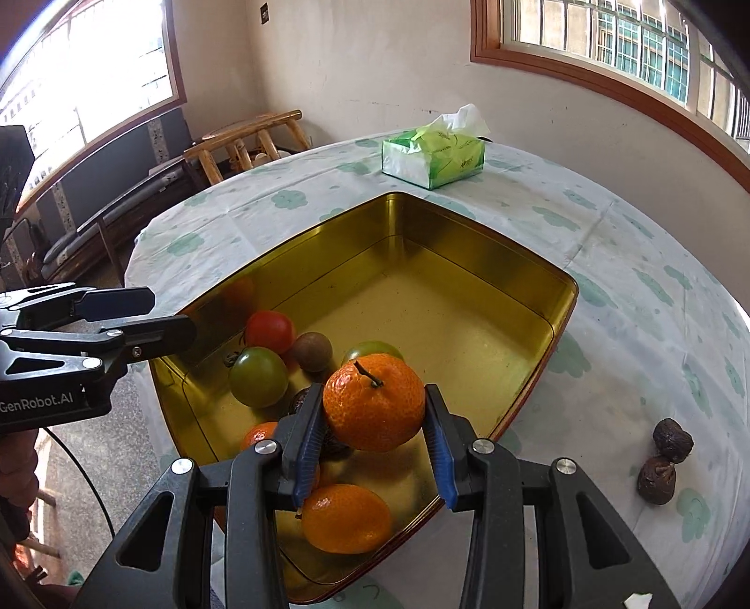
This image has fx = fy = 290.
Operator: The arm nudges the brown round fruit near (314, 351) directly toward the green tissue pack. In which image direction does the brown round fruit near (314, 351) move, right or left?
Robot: Right
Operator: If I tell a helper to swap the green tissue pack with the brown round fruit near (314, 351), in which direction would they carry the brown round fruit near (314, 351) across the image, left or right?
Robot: Right
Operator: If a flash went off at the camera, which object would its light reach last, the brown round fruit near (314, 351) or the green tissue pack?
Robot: The green tissue pack
